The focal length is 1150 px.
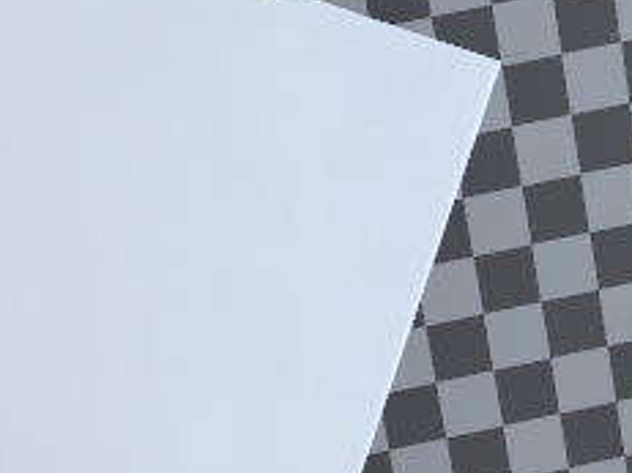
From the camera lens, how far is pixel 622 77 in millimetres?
193

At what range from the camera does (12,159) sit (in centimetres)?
12.9

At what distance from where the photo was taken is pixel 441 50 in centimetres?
13.1

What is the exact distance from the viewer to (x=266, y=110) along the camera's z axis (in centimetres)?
13.1

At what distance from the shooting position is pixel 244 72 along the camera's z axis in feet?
0.426

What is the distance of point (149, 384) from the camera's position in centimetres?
13.4
